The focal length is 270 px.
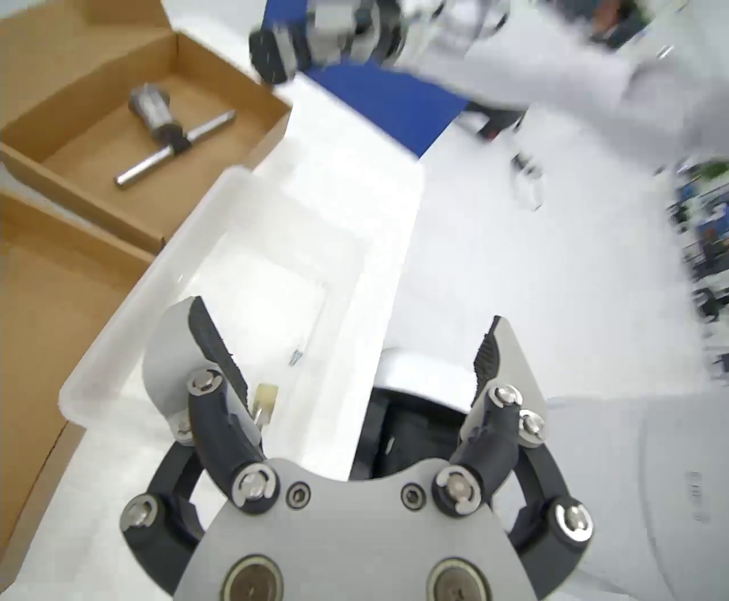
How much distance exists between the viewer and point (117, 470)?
25.6 centimetres

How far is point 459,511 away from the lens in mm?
53

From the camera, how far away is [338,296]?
434mm

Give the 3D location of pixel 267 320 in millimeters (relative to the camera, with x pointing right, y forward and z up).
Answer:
(-120, 374, -18)

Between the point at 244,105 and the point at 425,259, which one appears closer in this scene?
the point at 244,105

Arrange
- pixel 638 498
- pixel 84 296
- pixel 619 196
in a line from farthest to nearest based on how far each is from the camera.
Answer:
pixel 619 196, pixel 84 296, pixel 638 498

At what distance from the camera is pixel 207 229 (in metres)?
0.327

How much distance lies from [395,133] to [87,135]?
0.826 m

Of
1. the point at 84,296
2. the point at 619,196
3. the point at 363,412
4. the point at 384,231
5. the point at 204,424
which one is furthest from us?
the point at 619,196

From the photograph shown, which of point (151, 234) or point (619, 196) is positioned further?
point (619, 196)

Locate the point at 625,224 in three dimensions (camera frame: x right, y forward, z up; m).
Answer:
(2.969, 2.804, 0.917)

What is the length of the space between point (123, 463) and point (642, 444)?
522 mm

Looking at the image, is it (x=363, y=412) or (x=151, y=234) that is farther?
(x=363, y=412)

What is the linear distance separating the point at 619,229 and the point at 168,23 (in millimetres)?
3919

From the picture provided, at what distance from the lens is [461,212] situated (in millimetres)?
1739

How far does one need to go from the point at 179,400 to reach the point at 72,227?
0.995ft

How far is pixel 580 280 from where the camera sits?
2.122 meters

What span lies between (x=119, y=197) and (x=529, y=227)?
94.79 inches

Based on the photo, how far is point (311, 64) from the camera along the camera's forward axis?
299mm

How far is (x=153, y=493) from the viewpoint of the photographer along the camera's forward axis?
72 millimetres

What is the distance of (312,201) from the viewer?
1.559 feet

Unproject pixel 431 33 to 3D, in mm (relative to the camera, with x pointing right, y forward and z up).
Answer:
(85, 285, 307)

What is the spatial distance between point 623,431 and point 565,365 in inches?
69.77
